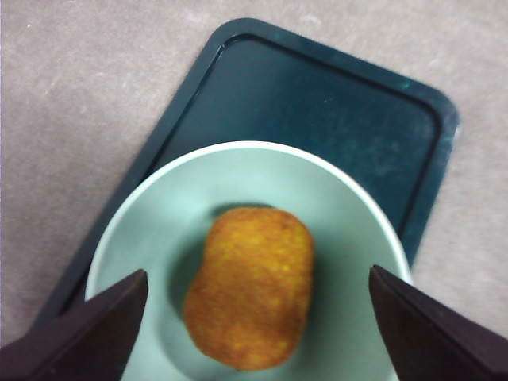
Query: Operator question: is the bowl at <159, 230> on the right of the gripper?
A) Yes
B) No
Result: B) No
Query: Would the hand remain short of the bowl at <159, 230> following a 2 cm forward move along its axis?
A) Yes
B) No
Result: A) Yes
